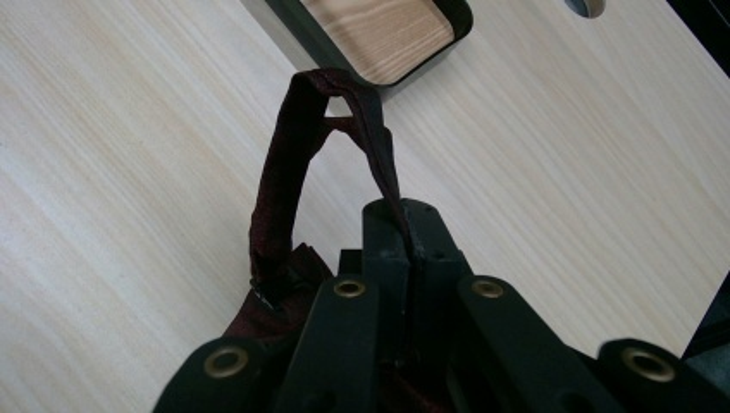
the surface at (243, 258) further than 30 centimeters from cam
Format: JSON

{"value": false}

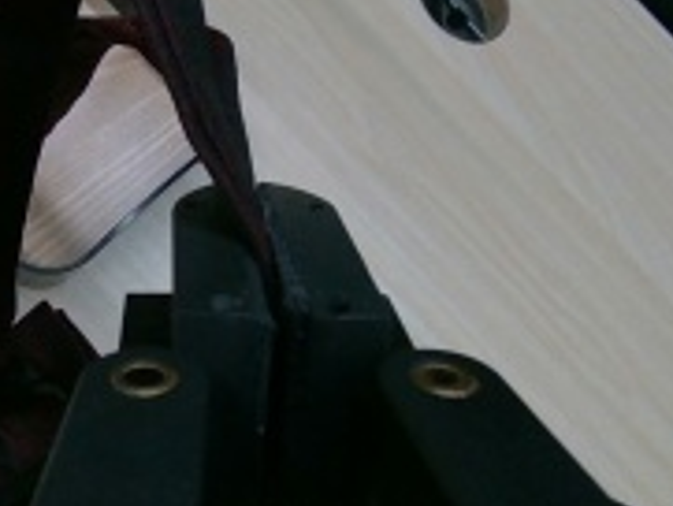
the surface at (395, 195) further than 50 centimeters from cam
Format: JSON

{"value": false}

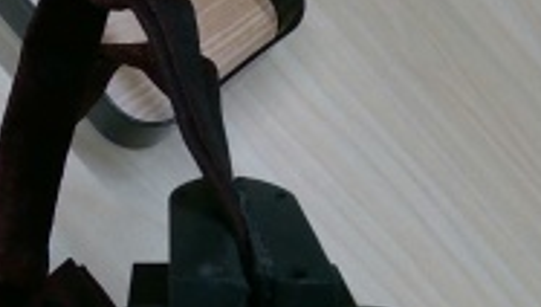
the surface at (536, 47) further than 20 centimeters from cam
Format: JSON

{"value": true}

